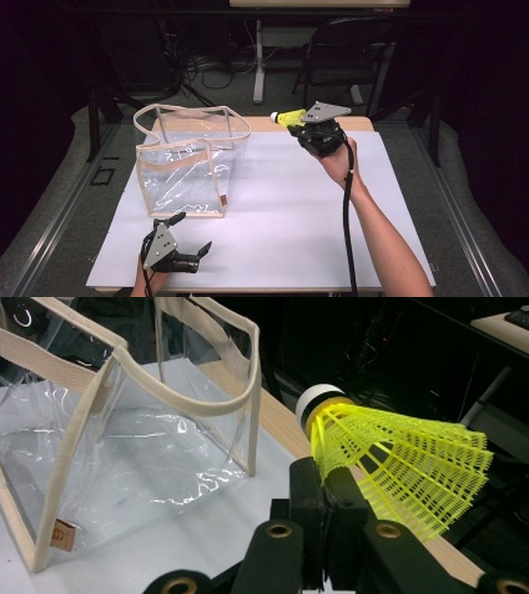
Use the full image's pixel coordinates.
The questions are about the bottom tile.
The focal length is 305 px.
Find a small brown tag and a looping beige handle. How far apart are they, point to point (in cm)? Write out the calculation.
Small brown tag: at (62, 536), depth ≈ 26.4 cm
Looping beige handle: at (182, 399), depth ≈ 17.7 cm
Offset in the image plane ≈ 17.0 cm
Depth offset = 26.4 − 17.7 = 8.7 cm
Total distance = √(offset in the image plane² + depth offset²) = √(17.0² + 8.7²) = 19.1 cm
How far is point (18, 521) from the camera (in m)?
0.292
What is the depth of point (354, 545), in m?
0.077
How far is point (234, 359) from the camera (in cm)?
30.0
